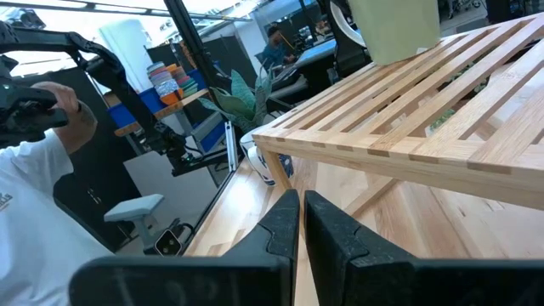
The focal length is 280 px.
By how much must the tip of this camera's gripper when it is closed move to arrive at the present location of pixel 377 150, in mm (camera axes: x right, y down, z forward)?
(47, -21, 47)

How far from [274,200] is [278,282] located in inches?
19.74

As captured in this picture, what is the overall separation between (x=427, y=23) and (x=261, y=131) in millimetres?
220

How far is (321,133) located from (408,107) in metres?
0.065

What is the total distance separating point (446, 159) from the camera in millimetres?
125

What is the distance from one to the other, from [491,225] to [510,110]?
18.0 centimetres

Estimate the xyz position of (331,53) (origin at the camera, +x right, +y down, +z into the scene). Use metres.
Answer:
(0.216, -0.408, 1.100)

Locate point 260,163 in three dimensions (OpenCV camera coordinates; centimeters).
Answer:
(-3.2, 1.7, 52.7)

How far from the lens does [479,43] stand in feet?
0.817

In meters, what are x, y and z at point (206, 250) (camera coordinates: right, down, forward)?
(-0.120, 0.163, 0.467)

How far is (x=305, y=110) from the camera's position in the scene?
297 mm

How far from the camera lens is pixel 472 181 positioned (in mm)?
120

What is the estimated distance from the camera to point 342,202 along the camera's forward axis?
429mm

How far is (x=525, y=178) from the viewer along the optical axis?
4.04 inches

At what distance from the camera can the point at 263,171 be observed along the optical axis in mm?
540

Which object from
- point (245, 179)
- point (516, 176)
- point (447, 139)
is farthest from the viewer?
point (245, 179)

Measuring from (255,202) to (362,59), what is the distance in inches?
17.39

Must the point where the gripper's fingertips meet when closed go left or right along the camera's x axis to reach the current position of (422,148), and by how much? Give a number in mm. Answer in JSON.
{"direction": "right", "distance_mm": 64}

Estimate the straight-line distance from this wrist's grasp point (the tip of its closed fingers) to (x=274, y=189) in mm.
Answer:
463

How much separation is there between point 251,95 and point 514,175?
2.210 ft

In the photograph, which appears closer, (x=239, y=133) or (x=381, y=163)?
(x=381, y=163)

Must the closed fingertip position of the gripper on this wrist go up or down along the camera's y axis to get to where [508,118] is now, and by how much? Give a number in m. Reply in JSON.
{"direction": "up", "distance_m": 0.036}

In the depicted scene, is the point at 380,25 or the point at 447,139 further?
the point at 380,25

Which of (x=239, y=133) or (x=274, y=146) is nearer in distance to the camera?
(x=274, y=146)

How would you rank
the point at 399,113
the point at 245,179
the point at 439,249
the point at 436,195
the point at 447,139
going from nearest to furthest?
the point at 447,139 < the point at 399,113 < the point at 439,249 < the point at 436,195 < the point at 245,179

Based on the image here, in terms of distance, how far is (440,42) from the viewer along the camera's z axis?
0.312 meters

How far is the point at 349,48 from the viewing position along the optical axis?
0.672m
